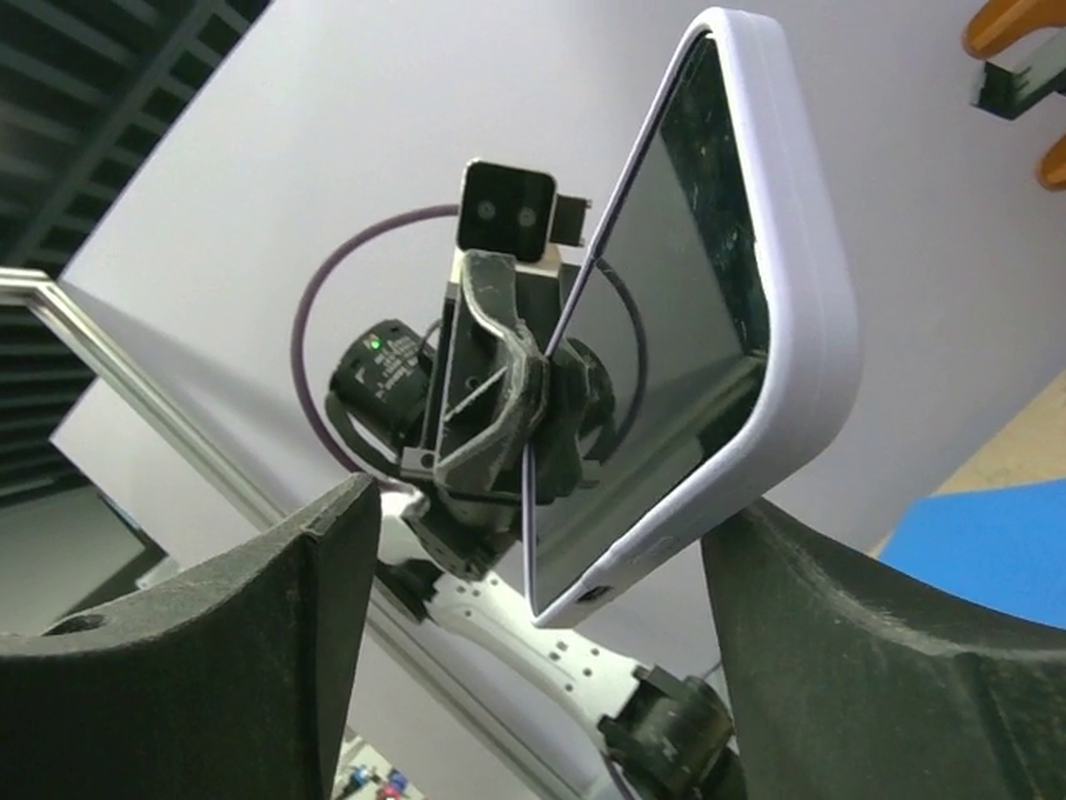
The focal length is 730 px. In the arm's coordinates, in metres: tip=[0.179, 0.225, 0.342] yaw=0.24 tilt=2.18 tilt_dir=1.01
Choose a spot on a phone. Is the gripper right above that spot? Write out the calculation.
Phone: pixel (712, 304)
Going straight down, the gripper lands at: (589, 534)
Error right in the picture ≈ 0.038 m
Error up in the picture ≈ -0.048 m, ignoring height (the point only appears above the landing spot because of the viewpoint)
Picture right, in the arm's axes = (cos(yaw), sin(yaw)) = (cos(0.24), sin(0.24)) = (0.971, 0.238)
Picture up, in the arm's axes = (-sin(yaw), cos(yaw)) = (-0.238, 0.971)
Move = error right × picture right + error up × picture up = 0.038 × (0.971, 0.238) + (-0.048) × (-0.238, 0.971) = (0.048, -0.038) m
New position = tip + move = (0.179, 0.225) + (0.048, -0.038) = (0.227, 0.187) m
Distance to move = √(0.048² + (-0.038)²) = 0.061 m
Lined up (within 0.02 m)? 0.061 ≥ 0.02, so no
